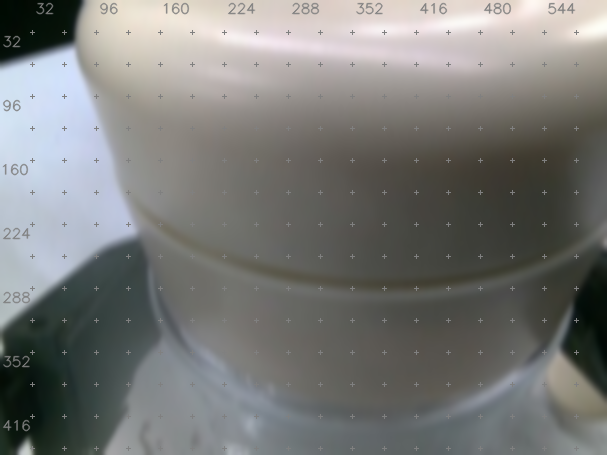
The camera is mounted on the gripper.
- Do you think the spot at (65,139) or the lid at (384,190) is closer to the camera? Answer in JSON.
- {"result": "lid at (384,190)"}
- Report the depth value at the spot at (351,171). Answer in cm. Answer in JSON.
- {"result_cm": 4.2}
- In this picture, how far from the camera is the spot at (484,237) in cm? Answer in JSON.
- {"result_cm": 4.8}
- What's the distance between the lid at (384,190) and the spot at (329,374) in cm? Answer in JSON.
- {"result_cm": 3.3}
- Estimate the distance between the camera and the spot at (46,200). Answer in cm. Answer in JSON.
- {"result_cm": 21.6}
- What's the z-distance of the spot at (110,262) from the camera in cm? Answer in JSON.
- {"result_cm": 7.6}
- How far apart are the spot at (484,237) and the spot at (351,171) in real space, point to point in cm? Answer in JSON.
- {"result_cm": 1.9}
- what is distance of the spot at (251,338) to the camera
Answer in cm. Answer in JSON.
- {"result_cm": 6.2}
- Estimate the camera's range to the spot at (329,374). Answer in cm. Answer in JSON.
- {"result_cm": 6.3}
